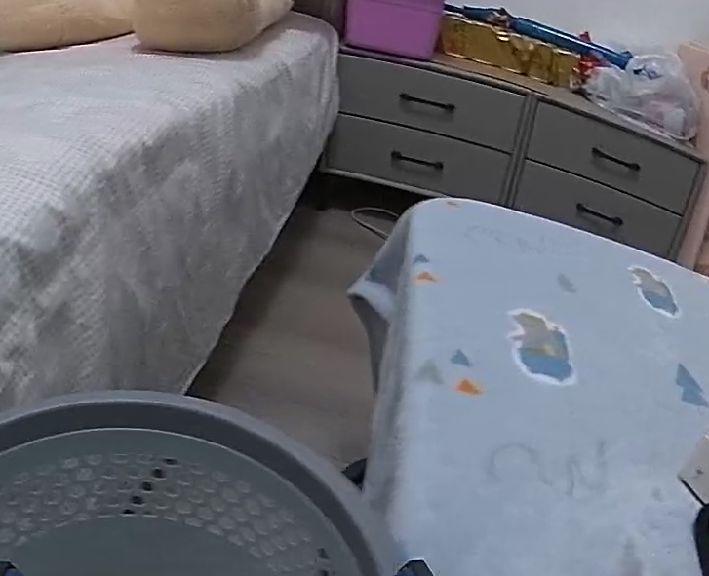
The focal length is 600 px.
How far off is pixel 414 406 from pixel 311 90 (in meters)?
0.931

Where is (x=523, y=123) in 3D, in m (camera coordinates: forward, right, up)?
(1.359, 0.409, 0.401)

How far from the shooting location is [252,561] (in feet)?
1.041

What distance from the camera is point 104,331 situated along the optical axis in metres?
0.497

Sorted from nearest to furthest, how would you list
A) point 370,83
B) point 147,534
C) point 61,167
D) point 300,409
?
point 147,534, point 61,167, point 300,409, point 370,83

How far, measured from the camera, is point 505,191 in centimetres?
145.4

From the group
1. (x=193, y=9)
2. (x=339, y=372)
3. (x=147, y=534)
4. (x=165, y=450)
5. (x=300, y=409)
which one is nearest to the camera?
(x=165, y=450)

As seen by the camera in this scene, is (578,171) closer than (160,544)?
No

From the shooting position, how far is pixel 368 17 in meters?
1.294

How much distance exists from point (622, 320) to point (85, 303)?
0.470 metres

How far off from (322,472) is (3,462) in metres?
0.166

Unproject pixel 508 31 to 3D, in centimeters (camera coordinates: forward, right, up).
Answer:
(145.2, 43.0, 68.4)

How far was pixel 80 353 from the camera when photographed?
1.520ft

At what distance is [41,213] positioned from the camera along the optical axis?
1.355 feet

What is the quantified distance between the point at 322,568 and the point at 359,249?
118.9cm

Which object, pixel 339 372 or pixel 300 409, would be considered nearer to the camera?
pixel 300 409

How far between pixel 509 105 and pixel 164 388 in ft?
3.438

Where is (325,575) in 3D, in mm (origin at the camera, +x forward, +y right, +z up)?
(269, -11, -139)

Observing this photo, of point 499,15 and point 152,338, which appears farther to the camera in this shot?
point 499,15

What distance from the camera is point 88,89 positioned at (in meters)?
0.653

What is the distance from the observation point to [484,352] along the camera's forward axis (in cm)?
42.2

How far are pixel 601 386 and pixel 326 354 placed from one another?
699mm

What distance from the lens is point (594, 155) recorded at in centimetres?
135.9
